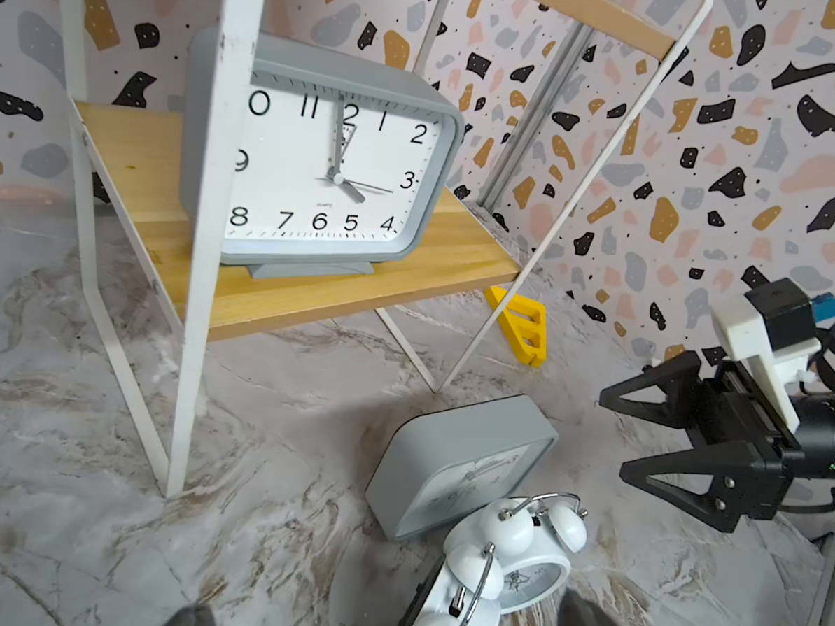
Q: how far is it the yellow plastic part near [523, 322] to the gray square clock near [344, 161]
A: 44.0 cm.
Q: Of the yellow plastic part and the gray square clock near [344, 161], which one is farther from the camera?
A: The yellow plastic part.
